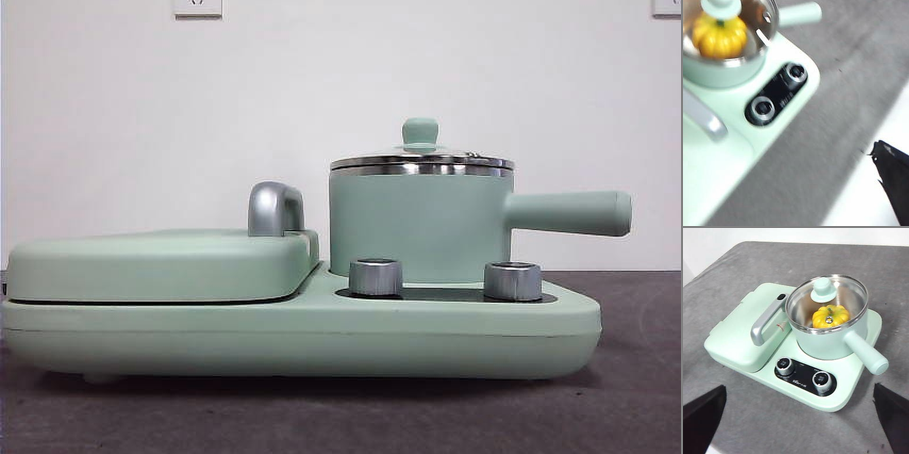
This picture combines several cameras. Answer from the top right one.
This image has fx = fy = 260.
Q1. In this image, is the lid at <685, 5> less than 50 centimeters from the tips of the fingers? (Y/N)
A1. Y

